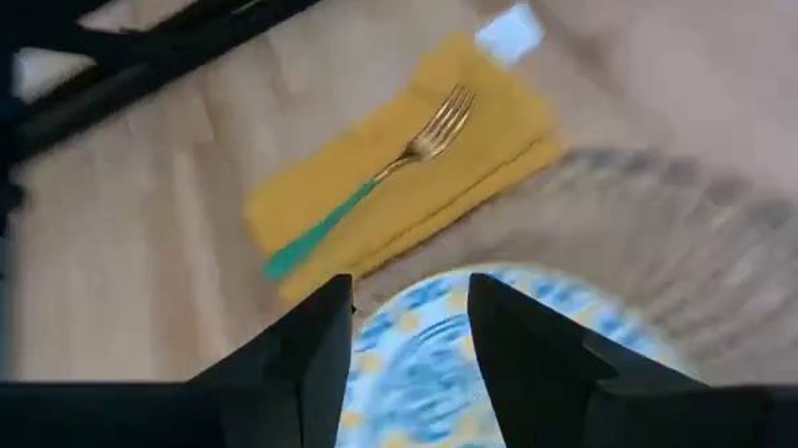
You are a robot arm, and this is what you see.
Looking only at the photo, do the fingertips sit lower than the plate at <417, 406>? No.
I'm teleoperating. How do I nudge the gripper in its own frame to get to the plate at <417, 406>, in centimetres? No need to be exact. In the end effector's frame, the offset from the fingertips to the plate at <417, 406> is 2 centimetres to the right, 14 centimetres down and 11 centimetres forward.
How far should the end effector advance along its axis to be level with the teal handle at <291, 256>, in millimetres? Around 197 millimetres to go.
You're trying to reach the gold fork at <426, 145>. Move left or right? I'd say right.
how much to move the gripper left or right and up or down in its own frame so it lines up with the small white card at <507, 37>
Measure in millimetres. Go 107 millimetres to the right and 66 millimetres up.
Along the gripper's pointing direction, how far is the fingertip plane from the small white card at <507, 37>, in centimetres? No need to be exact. 31 centimetres.
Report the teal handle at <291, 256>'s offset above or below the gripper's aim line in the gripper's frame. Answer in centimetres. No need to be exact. The up/down move of the end effector in its own frame that lines it up with the teal handle at <291, 256> is 9 centimetres down.
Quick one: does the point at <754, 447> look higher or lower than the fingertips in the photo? In the photo, the point at <754, 447> appears lower than the fingertips.
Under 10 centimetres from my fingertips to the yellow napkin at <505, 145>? No.
